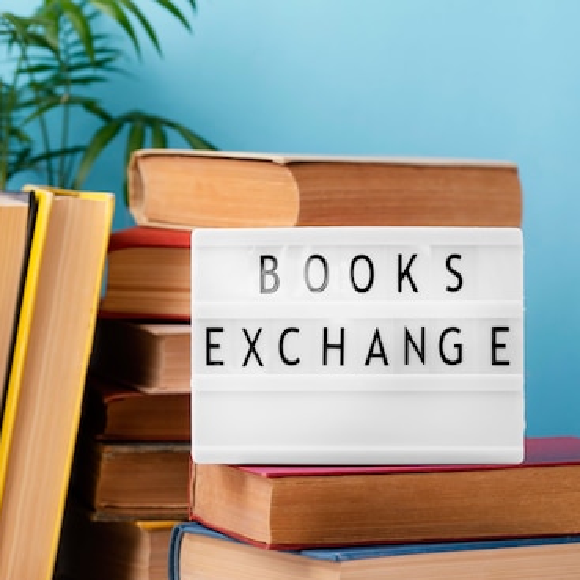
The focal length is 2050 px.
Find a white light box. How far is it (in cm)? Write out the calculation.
Location: (359, 346)
Edges: (192, 346), (522, 346)
Size in the image = 522 − 192 = 330 px
True size ≈ 18.0 cm
Distance from the camera = focal length × true size ÷ size in the image = 2050 × 18.0 ÷ 330 = 111.8 cm
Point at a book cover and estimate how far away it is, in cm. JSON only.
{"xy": [44, 401], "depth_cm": 121.7}
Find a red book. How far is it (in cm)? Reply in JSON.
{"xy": [436, 499], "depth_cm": 112.4}
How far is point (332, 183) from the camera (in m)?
1.21
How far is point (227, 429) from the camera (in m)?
1.12
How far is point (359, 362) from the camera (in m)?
1.11
